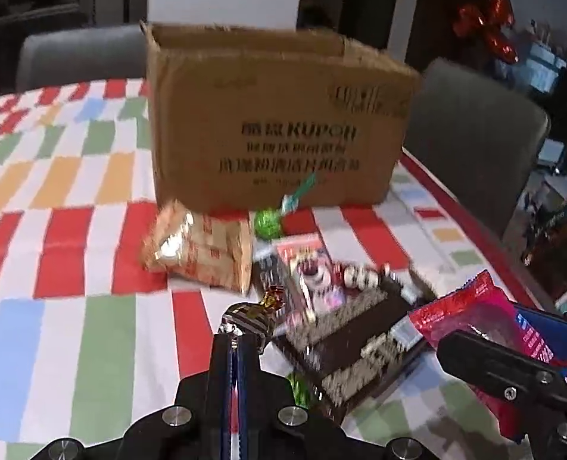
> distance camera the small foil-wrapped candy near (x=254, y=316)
5.9 inches
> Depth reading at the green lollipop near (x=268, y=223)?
11.9 inches
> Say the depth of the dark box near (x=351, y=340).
8.0 inches
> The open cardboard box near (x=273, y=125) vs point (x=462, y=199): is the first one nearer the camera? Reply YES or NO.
YES
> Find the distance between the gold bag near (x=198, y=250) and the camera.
9.8 inches
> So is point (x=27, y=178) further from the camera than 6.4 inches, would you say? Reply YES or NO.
YES
